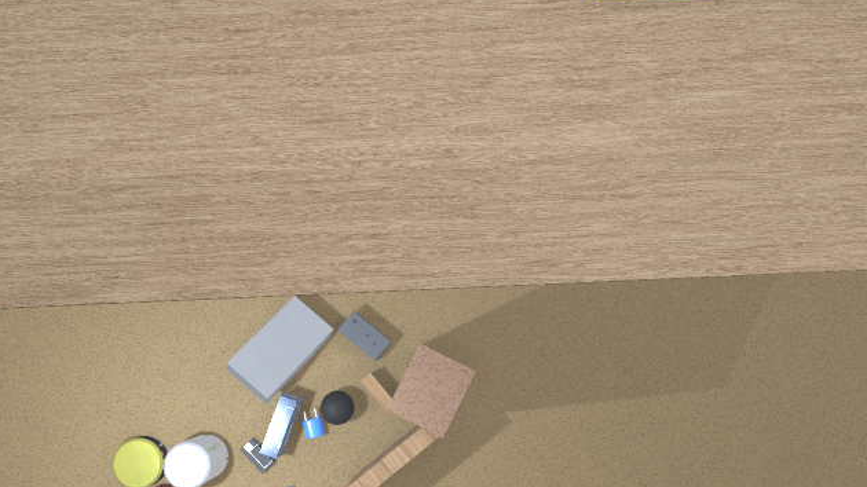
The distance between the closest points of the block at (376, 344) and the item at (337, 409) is 7.2 cm.
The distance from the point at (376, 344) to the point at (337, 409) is 12.4 cm.
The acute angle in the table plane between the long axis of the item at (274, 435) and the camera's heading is 18 deg.
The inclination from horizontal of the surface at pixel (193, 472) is 0 deg.
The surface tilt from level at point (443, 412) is 0 deg.
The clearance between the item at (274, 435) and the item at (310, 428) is 0.8 cm.
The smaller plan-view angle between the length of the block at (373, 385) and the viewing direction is 41 deg.
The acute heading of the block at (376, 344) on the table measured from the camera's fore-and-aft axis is 52 deg.
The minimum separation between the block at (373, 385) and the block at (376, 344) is 2.1 cm.
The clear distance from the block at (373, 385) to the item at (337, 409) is 3.0 cm.
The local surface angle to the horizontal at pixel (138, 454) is 0 deg.
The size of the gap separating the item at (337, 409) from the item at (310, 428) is 0.9 cm.
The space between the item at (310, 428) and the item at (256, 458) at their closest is 6.6 cm.
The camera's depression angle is 82 deg.
